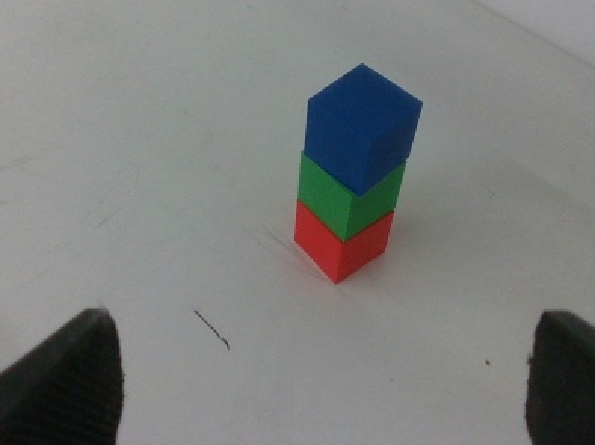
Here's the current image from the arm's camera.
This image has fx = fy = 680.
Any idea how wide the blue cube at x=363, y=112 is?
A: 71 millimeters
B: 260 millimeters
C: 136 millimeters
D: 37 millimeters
A
